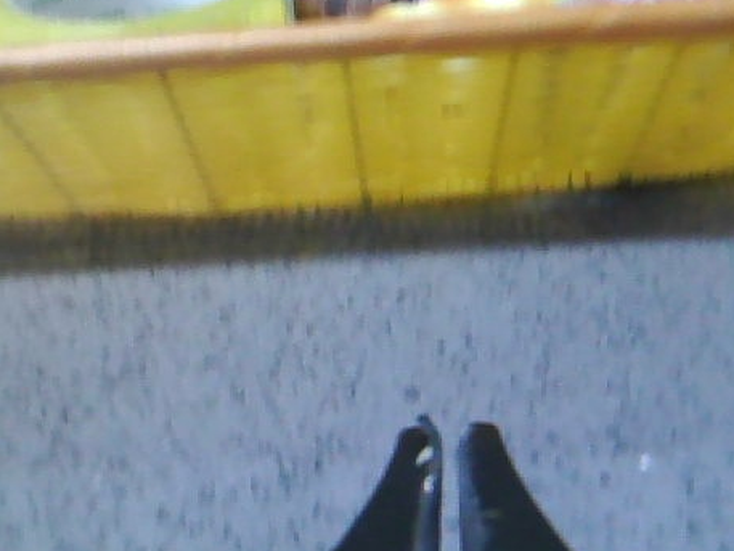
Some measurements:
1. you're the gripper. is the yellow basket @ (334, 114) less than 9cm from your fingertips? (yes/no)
No
